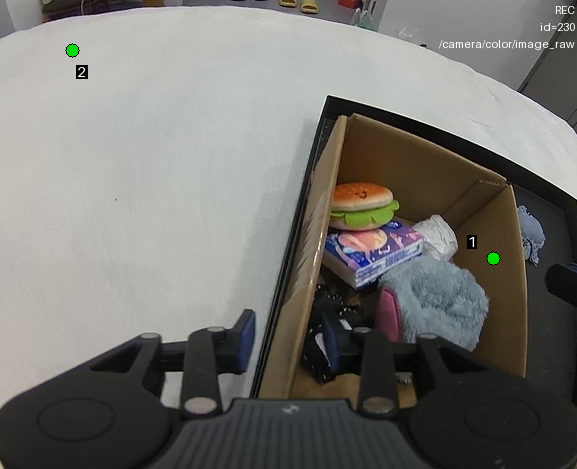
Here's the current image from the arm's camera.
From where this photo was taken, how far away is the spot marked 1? 19.7 cm
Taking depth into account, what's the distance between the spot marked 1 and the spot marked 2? 72.3 cm
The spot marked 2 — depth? 40.0 cm
